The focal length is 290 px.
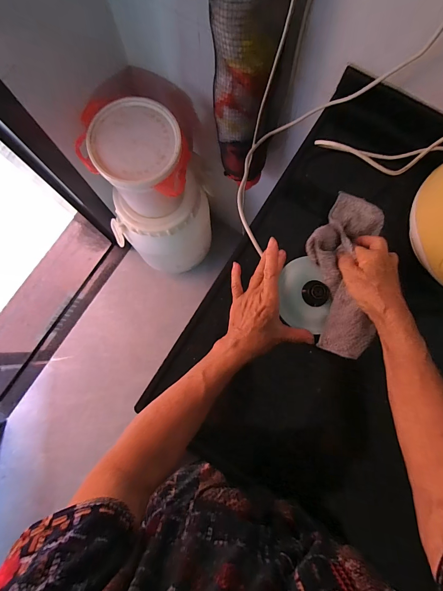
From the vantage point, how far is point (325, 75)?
464mm

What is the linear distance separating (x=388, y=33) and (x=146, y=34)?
0.47 meters

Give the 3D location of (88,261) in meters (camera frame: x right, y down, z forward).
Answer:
(-0.573, -0.145, 1.258)

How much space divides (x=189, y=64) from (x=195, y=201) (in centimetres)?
31.2

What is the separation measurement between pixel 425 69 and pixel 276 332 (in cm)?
40.4

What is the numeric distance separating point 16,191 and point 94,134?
1.34 metres

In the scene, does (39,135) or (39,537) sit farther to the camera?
(39,135)

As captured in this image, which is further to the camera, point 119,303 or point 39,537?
point 119,303

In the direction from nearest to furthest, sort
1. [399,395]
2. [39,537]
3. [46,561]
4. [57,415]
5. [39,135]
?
[46,561] < [39,537] < [399,395] < [39,135] < [57,415]

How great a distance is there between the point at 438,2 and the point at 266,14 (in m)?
0.20

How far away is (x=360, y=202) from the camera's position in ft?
1.44

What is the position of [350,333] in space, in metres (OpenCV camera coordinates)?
(0.167, 0.050, 0.380)

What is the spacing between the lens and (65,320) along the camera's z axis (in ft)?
4.09

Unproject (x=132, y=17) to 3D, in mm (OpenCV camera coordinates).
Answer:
(-176, -546, 576)

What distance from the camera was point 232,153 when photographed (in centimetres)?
60.9

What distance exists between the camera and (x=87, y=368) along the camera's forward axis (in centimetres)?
119.4

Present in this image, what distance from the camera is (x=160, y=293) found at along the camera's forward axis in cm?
132.8

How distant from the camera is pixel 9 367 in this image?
1.26m

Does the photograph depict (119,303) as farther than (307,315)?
Yes

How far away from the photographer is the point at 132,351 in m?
1.26

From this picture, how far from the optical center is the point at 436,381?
292 millimetres

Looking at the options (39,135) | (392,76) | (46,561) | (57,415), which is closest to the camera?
(46,561)

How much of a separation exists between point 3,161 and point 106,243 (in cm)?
85.4
